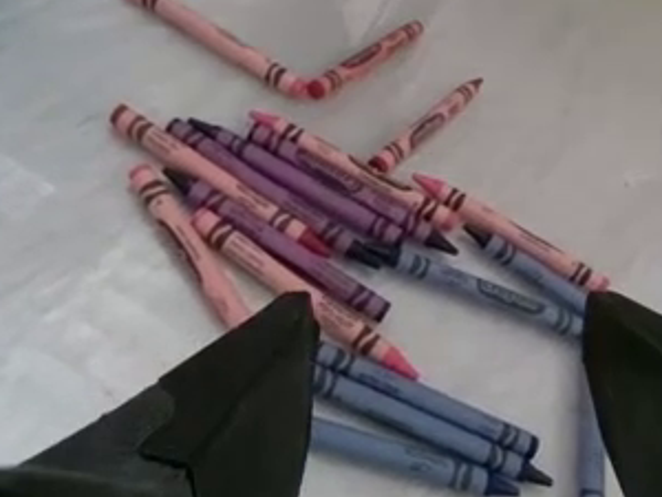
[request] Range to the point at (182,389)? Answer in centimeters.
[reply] It's 7.7cm away.
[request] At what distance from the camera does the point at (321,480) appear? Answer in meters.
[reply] 0.216m, roughly.
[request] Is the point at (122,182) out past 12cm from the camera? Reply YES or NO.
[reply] YES
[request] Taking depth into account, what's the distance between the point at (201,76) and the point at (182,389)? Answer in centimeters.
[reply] The distance is about 23.6cm.
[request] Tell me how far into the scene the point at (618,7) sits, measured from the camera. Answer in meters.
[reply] I'd estimate 0.454m.
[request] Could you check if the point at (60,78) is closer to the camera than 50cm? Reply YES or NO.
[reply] YES
